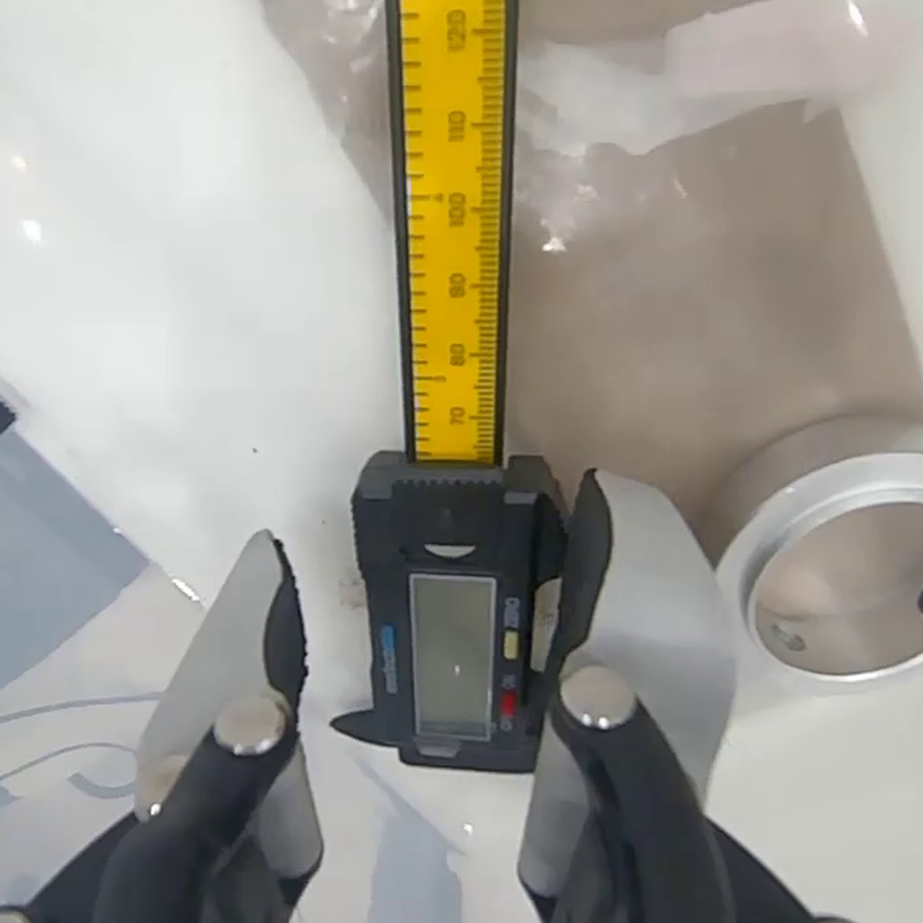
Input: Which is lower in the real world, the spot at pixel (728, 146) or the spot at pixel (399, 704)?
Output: The spot at pixel (728, 146) is lower.
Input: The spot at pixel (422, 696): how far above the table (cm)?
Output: Its height is 2.2cm.
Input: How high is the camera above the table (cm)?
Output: The camera is at 11.4cm.
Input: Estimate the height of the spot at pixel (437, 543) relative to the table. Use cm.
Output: It's 1.9cm up.
